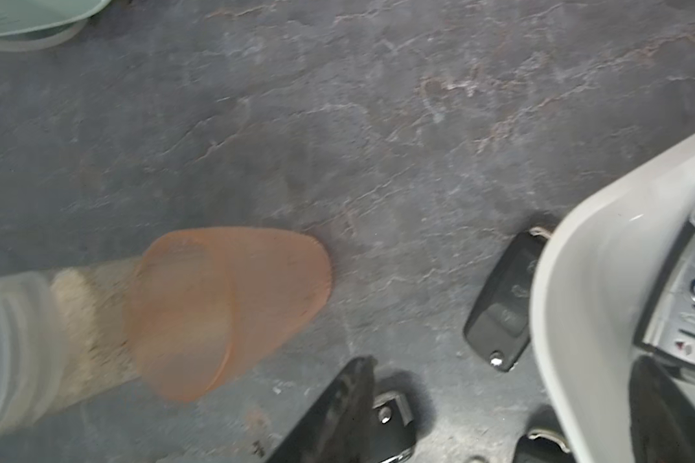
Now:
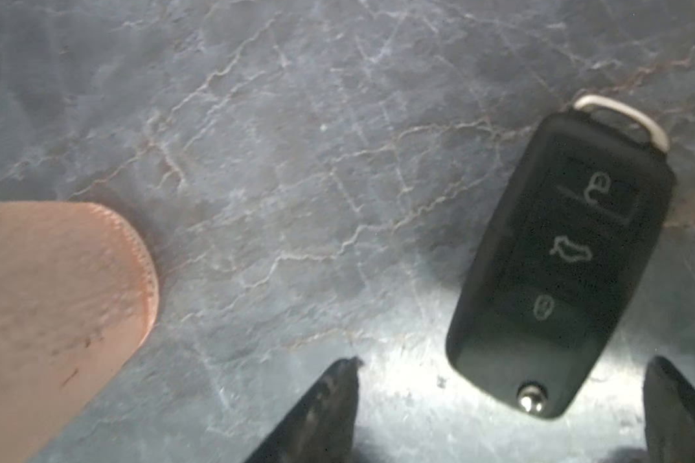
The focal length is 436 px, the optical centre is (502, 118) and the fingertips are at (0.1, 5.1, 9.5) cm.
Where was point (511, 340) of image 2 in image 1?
[491, 330]
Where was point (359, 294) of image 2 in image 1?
[427, 303]
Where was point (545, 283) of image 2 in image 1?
[507, 305]
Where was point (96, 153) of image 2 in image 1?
[316, 212]
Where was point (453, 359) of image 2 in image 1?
[466, 335]
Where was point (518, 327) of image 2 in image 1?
[494, 324]
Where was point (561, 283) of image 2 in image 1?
[514, 306]
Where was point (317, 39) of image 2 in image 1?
[428, 179]
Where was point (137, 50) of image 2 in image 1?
[346, 169]
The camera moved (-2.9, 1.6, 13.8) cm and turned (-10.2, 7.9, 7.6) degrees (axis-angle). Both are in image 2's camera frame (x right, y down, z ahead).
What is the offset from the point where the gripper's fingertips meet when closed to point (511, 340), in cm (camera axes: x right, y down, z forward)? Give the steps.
Match in image 1: (491, 330)
Lens distortion: small, but non-square pixels can throw off triangulation
Depth by eye ≈ 9.7 cm
Right of the camera ≈ 0.2 cm
Down from the camera ≈ 4.6 cm
From the fingertips = (right, down, depth) - fingertips = (0.2, 4.6, 9.7) - (0.1, 5.1, 9.5) = (0.1, -0.5, 0.2) cm
Between the fingers? yes
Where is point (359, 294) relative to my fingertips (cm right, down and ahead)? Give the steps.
Match in image 1: (427, 303)
Lens distortion: small, but non-square pixels can throw off triangulation
Depth by eye ≈ 12.2 cm
Right of the camera ≈ -4.0 cm
Down from the camera ≈ 4.6 cm
From the fingertips = (right, down, depth) - fingertips = (-4.0, 4.6, 12.2) - (0.1, 5.1, 9.5) = (-4.1, -0.5, 2.7) cm
Between the fingers? no
